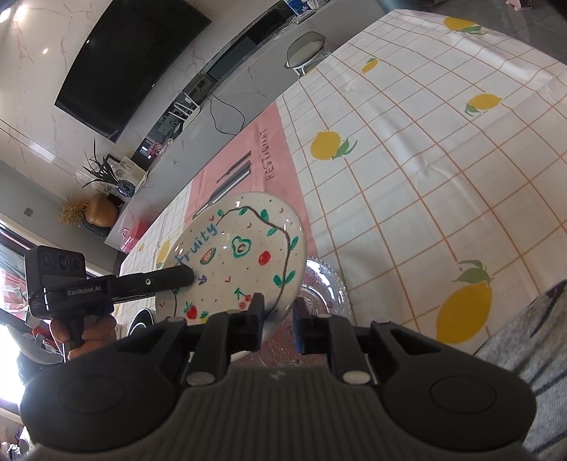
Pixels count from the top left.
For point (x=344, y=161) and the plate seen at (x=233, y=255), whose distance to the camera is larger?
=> The more distant is point (x=344, y=161).
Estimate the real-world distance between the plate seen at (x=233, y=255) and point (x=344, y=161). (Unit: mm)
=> Best guess: 192 millimeters.
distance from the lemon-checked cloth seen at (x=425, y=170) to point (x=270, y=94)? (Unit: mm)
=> Just about 1599 millimeters.
